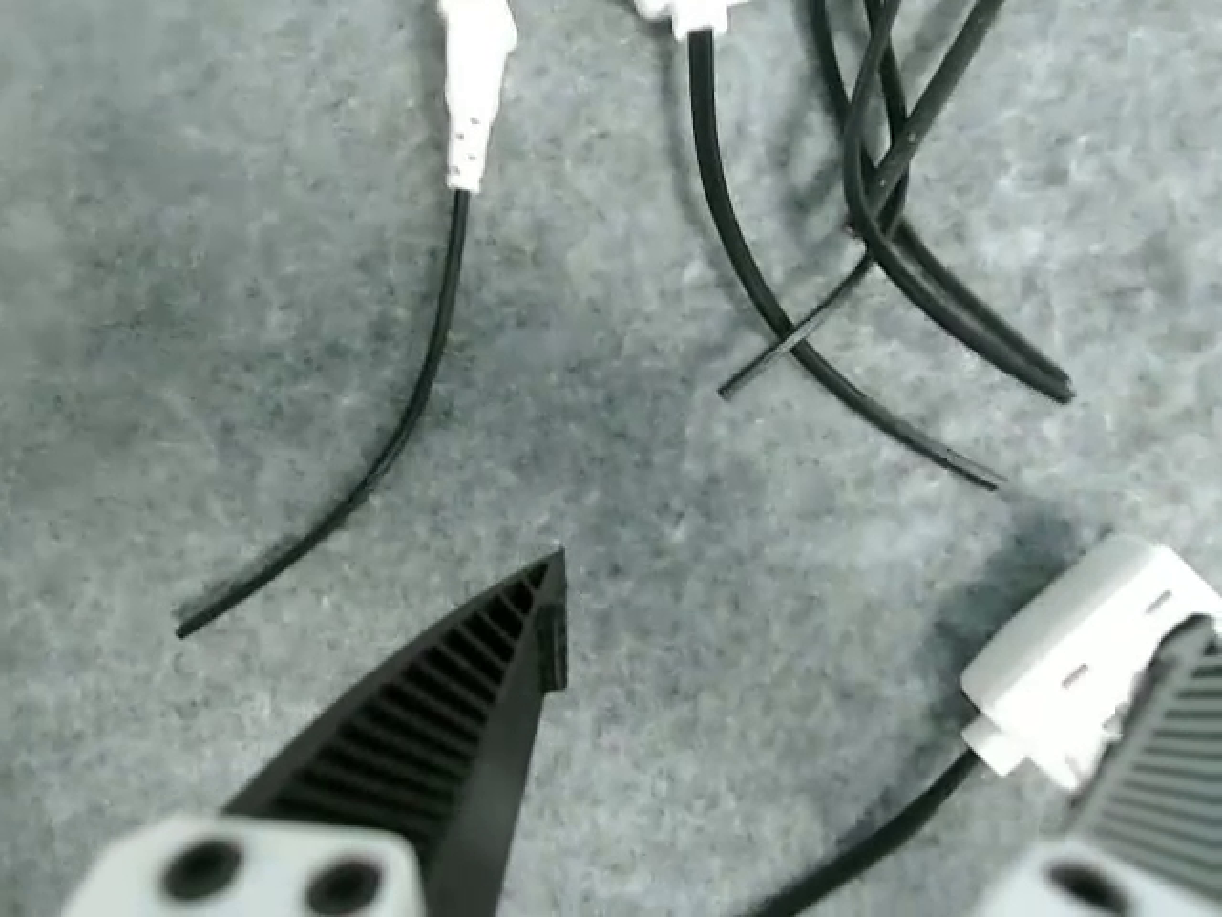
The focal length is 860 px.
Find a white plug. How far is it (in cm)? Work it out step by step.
Position in the image: (1051, 686)
Opposite edges: (991, 768), (1169, 551)
Apparent size = √((1169 - 991)² + (768 - 551)²) = 281 px
Real size ≈ 5.7 cm
Depth = focal length × real size / apparent size = 860 × 5.7 / 281 = 17.4 cm
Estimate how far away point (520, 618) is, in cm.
11.8
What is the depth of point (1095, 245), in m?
0.19
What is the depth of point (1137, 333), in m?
0.19
